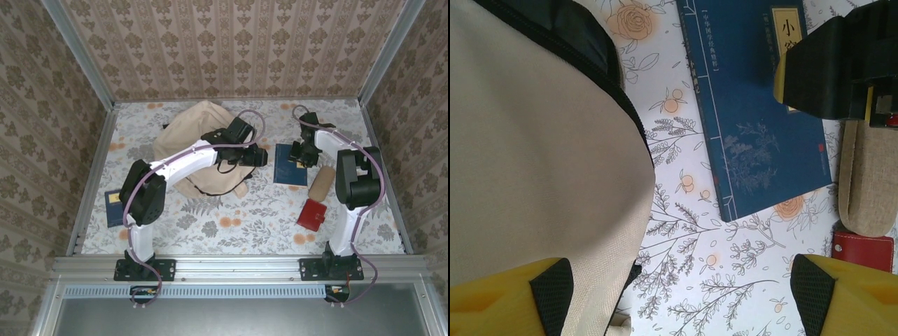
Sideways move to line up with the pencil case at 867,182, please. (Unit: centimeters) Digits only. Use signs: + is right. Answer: 18
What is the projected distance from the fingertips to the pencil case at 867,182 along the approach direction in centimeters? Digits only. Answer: 16
